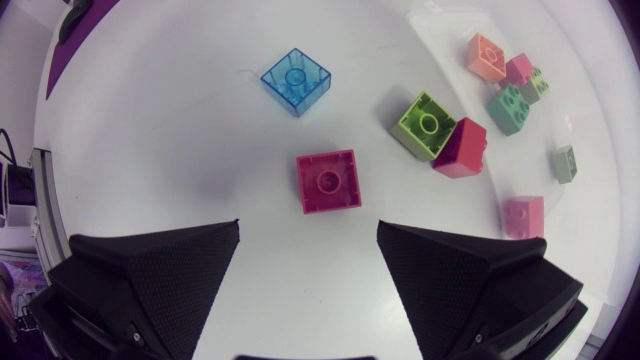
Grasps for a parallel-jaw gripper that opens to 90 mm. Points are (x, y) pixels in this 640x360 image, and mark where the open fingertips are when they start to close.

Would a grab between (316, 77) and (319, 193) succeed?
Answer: No

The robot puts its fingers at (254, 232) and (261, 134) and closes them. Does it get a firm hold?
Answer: No

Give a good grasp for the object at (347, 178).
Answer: [[283, 189], [371, 176]]

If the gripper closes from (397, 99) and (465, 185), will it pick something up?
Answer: Yes

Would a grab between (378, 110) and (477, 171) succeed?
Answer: Yes

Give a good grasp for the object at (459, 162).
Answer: [[417, 177], [447, 109]]

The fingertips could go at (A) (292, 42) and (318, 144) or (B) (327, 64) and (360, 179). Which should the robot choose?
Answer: A

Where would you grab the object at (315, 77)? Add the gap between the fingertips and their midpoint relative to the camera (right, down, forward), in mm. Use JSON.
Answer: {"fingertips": [[267, 68], [335, 109]], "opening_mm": 59, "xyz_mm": [-8, -55, 146]}

